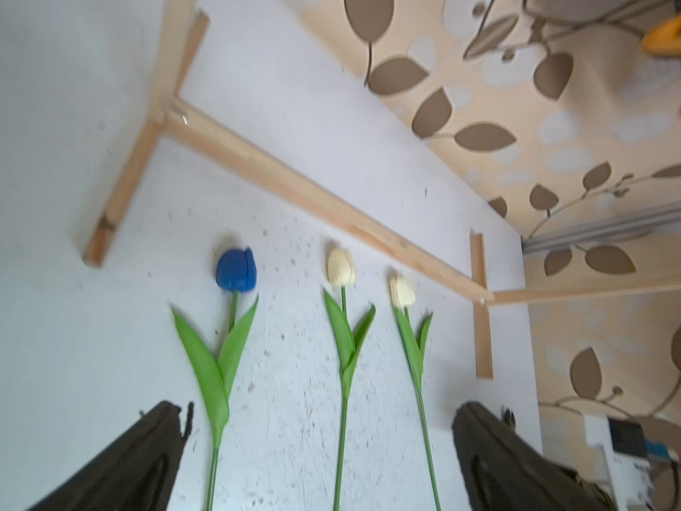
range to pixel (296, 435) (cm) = 29.1
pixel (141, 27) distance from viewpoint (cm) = 27.3
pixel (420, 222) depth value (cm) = 52.6
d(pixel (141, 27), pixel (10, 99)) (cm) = 13.8
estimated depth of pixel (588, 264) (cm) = 78.8
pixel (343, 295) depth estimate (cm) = 35.5
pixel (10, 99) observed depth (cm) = 19.8
